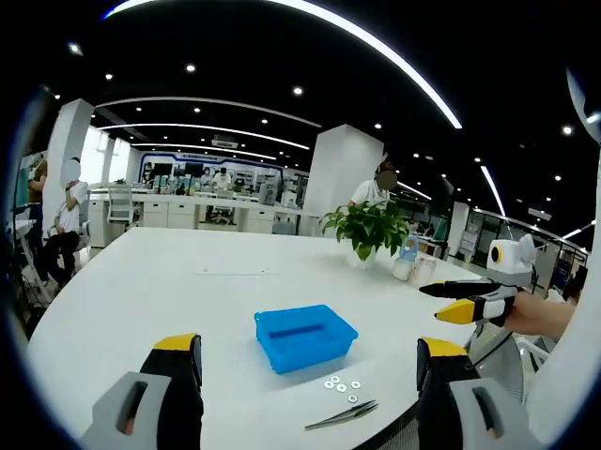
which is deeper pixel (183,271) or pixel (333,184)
Pixel (333,184).
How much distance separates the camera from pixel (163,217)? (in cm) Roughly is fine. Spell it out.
Two hundred centimetres.
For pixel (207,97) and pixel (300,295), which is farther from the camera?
Pixel (207,97).
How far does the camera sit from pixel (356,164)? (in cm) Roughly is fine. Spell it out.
Three hundred three centimetres.
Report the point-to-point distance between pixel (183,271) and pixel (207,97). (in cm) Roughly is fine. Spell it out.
Three hundred fifty-nine centimetres.
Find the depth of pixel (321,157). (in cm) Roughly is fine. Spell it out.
Three hundred thirty-five centimetres.
